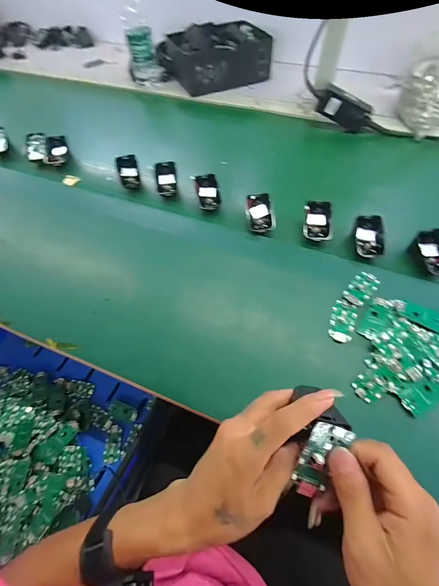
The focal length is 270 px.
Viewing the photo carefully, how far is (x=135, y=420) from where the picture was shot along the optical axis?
0.544 m

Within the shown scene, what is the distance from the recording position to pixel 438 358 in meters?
0.350

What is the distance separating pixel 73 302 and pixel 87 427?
260 millimetres

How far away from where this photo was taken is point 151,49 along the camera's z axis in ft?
2.326

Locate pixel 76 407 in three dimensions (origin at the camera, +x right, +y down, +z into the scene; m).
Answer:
(-0.299, 0.239, 0.570)

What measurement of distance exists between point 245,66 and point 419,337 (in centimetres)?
75.8

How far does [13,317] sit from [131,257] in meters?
0.219

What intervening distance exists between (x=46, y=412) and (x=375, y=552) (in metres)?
0.603

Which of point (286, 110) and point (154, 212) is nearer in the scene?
point (154, 212)

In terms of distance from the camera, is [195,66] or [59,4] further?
[59,4]

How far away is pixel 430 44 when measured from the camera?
643mm

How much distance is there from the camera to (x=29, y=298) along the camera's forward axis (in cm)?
47.3

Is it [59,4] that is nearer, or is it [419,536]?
[419,536]

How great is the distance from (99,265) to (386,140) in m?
0.716

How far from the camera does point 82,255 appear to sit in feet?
1.676

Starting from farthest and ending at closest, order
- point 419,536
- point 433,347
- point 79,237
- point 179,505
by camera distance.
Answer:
point 79,237 → point 433,347 → point 179,505 → point 419,536

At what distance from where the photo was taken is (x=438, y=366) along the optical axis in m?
0.345

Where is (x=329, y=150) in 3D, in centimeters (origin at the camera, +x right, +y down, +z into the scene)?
(27.4, -35.4, 67.8)

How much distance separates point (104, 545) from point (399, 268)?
0.530 meters

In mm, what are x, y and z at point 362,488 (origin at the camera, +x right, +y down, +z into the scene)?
(103, 141, 196)

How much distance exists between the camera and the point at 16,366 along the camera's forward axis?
2.075 ft

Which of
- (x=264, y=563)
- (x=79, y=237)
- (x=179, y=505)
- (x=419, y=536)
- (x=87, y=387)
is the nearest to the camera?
(x=419, y=536)

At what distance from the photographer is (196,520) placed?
0.699 feet
